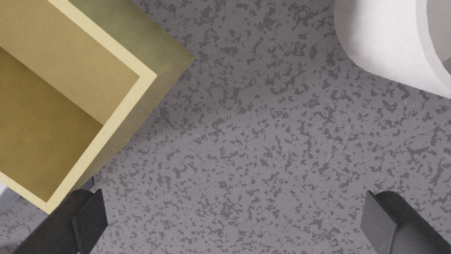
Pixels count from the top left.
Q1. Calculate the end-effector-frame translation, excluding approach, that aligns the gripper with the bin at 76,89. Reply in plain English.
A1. 9.9cm to the left and 3.5cm up, then it's aligned.

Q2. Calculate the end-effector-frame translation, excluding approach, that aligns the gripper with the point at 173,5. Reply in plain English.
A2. 3.5cm to the left and 8.3cm up, then it's aligned.

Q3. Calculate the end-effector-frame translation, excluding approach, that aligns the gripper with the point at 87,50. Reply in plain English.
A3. 8.8cm to the left and 5.9cm up, then it's aligned.

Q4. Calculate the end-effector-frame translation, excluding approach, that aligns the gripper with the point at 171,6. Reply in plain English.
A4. 3.6cm to the left and 8.3cm up, then it's aligned.

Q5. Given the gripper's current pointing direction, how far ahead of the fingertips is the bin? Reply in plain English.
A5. Around 7.2cm to go.

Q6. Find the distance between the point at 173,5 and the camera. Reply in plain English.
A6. It's 15.7cm away.

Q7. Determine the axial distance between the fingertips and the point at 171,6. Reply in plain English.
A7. About 7.2cm along the axis.

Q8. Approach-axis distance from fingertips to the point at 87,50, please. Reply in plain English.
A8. 7.1cm along the approach axis.

